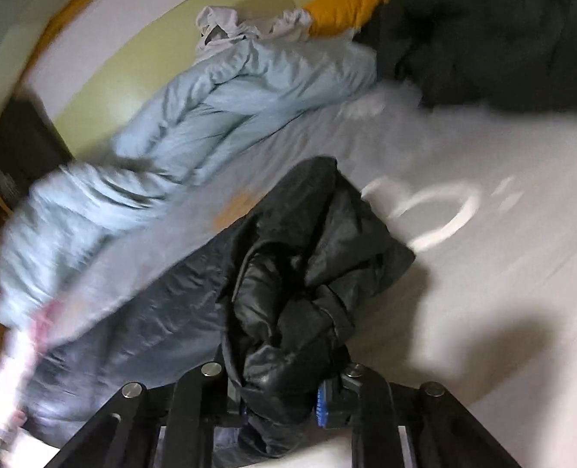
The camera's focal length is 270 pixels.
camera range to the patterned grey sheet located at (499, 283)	5.4 inches
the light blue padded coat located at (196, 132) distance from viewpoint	22.7 inches
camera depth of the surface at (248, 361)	3.1 inches
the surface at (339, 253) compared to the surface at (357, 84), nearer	the surface at (339, 253)
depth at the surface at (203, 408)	2.3 inches
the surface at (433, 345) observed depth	5.5 inches
